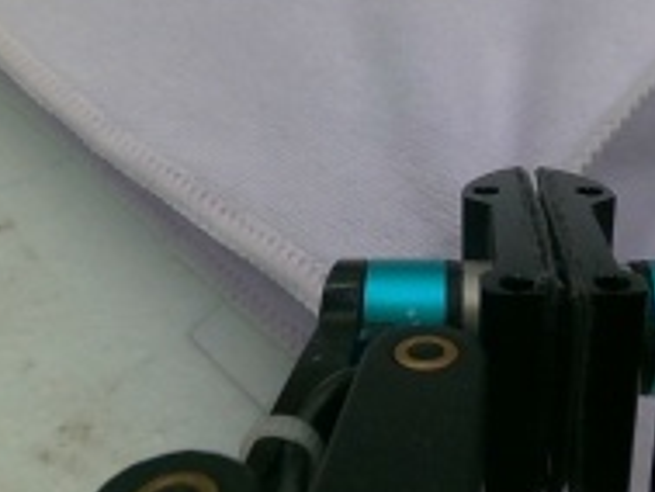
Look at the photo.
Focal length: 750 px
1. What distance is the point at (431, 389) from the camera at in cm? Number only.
6.8
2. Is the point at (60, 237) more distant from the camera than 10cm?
yes
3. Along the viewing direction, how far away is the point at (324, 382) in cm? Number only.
7.8
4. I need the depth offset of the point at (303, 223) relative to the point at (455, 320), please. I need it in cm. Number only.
7.9
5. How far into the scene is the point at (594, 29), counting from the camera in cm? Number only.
17.6
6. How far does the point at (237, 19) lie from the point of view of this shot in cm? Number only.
19.5
